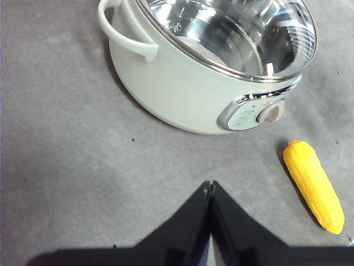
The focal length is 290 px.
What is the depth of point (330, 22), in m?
0.711
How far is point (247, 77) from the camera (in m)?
0.287
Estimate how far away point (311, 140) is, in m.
0.488
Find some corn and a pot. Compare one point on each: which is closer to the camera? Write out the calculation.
Corn: pixel (314, 186), depth ≈ 39.9 cm
Pot: pixel (187, 87), depth ≈ 30.1 cm
Comparison: 30.1 < 39.9
Closer: pot
